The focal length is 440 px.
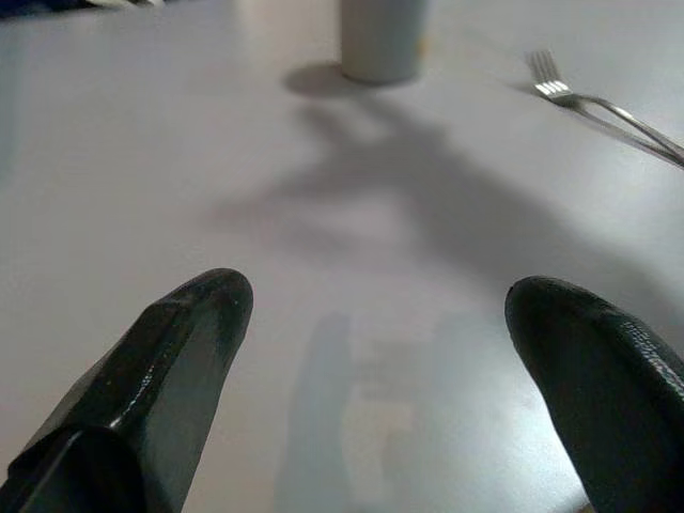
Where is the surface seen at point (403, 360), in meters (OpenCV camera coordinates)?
(0.019, 0.036, 0.154)

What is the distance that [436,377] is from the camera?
149 millimetres

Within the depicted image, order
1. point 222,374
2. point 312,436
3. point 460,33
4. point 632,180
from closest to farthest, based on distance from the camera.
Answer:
point 222,374
point 312,436
point 632,180
point 460,33

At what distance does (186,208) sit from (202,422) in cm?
15.8

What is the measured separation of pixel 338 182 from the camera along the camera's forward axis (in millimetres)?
234

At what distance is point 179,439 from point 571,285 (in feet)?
0.25

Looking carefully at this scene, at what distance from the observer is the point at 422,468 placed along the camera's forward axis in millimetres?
128

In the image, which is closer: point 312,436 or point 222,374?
point 222,374

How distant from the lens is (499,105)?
0.31 metres

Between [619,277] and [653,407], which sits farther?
[619,277]

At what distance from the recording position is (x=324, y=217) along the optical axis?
0.21 m

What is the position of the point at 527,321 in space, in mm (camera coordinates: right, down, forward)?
(38, 14, 94)

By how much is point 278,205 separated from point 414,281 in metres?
0.08

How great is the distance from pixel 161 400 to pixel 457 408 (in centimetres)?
10.4

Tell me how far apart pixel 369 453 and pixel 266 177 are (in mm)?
156

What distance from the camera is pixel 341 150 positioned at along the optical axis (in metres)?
0.26

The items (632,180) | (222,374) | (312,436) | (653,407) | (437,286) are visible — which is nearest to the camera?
(653,407)

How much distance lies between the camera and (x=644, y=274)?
184mm

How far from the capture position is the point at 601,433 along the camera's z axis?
0.07 metres

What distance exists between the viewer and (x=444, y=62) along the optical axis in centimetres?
36.6

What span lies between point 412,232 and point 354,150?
8.1 cm

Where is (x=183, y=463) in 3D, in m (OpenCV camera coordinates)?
(-0.027, 0.033, 0.070)

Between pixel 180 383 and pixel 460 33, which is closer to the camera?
pixel 180 383
